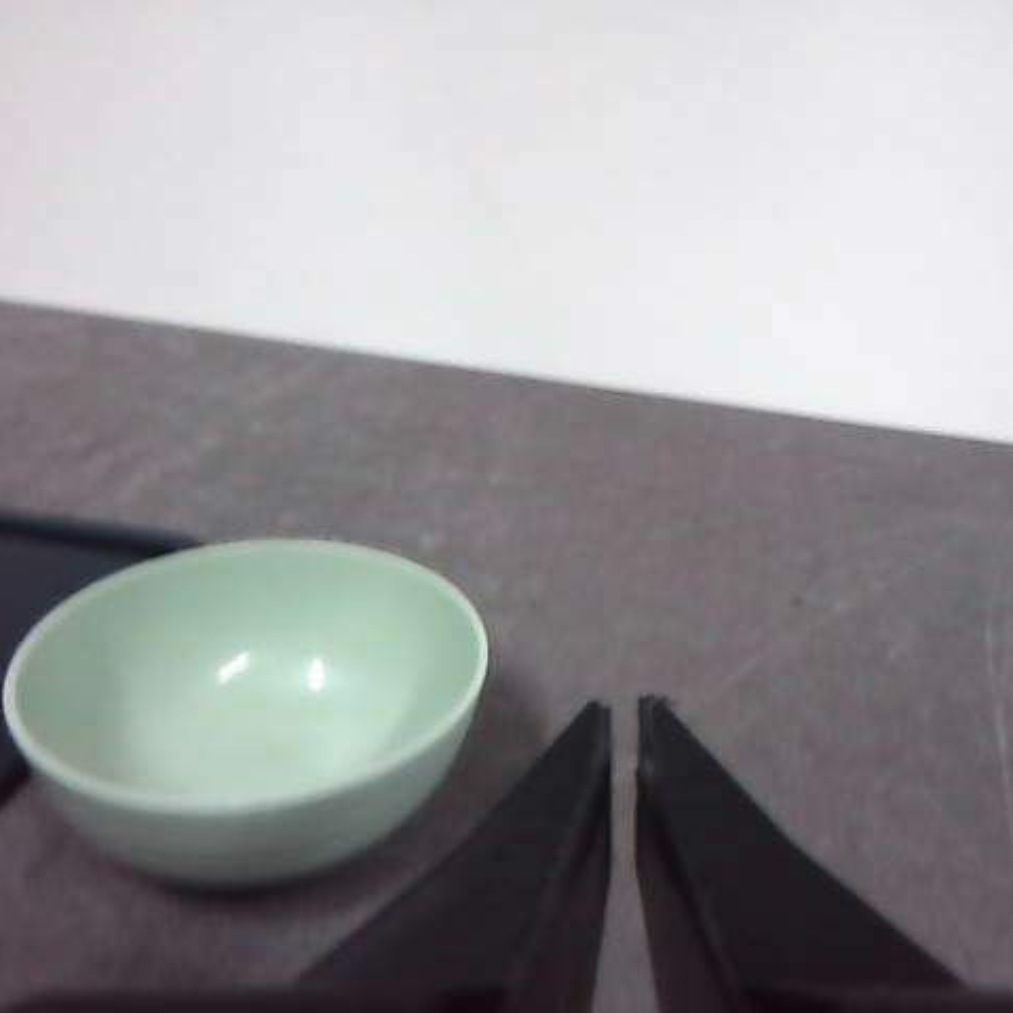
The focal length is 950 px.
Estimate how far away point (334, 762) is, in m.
0.338
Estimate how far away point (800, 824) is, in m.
0.334
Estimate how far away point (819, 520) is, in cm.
56.5
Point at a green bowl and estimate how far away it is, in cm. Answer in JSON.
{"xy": [235, 712], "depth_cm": 35.1}
